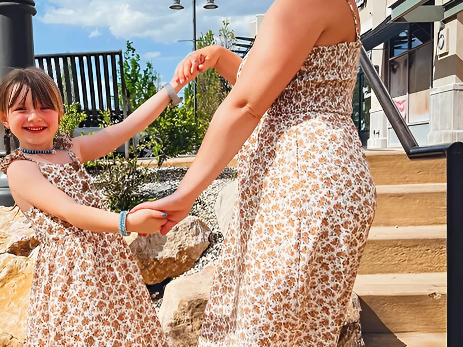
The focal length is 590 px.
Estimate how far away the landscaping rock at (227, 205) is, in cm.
411.3
